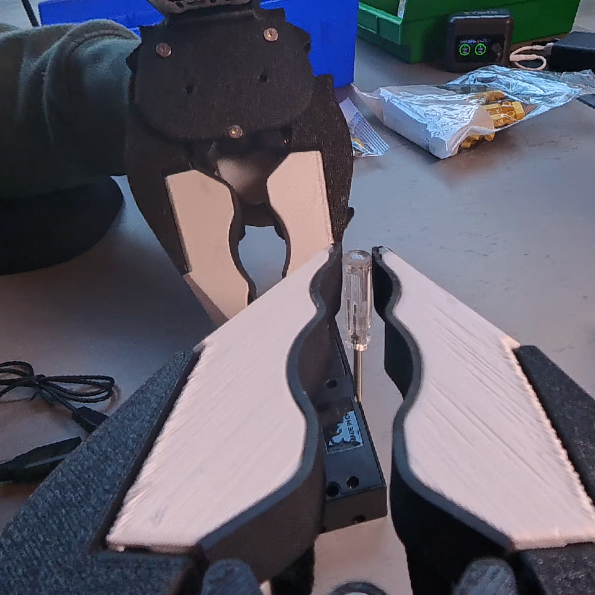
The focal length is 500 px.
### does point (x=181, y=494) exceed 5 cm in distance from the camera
yes

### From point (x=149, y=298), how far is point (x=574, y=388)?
28.4 cm

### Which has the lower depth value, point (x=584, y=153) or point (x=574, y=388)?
point (x=574, y=388)

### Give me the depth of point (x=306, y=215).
21.2 cm

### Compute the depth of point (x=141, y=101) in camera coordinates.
21.4 cm

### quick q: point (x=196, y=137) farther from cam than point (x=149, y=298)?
no

